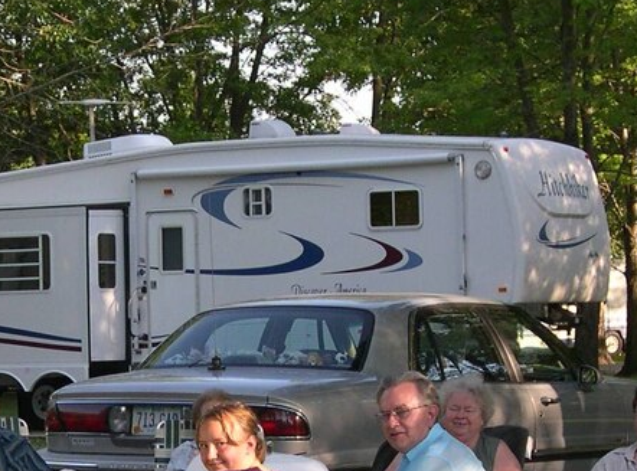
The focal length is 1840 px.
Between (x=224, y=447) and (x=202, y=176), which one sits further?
(x=202, y=176)

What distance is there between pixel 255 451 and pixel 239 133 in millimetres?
32223

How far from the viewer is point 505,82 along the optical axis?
26868 millimetres

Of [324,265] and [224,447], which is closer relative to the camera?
[224,447]

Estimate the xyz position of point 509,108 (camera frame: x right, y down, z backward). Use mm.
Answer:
(2722, -1805, -26723)

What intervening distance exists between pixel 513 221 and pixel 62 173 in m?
5.68

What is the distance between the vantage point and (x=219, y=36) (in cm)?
3717

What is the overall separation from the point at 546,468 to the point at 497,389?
22.5 inches

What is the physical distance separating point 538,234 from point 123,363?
5690 millimetres

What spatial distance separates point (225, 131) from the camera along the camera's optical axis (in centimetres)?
3722

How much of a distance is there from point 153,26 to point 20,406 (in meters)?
17.2

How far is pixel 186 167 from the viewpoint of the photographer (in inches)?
740

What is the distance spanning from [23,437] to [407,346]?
2.38 metres

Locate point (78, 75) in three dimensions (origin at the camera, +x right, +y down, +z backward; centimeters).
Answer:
(-414, -276, -3173)

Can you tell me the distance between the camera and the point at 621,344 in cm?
4265

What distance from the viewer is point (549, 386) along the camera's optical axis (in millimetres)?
10550

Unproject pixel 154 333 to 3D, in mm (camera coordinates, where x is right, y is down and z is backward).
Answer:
(-1727, 1033, -19338)

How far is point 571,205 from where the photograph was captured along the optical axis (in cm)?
1749

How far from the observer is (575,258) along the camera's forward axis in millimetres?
17348

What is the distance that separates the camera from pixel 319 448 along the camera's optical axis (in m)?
9.14
